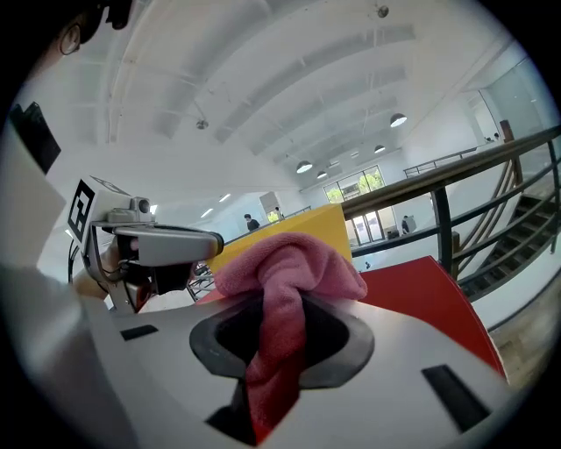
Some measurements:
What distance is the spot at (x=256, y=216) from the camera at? That's 5.42 meters.
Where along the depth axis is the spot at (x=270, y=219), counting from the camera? 5.22 meters.
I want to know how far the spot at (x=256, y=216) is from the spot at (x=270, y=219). Somewhere around 0.66 meters.
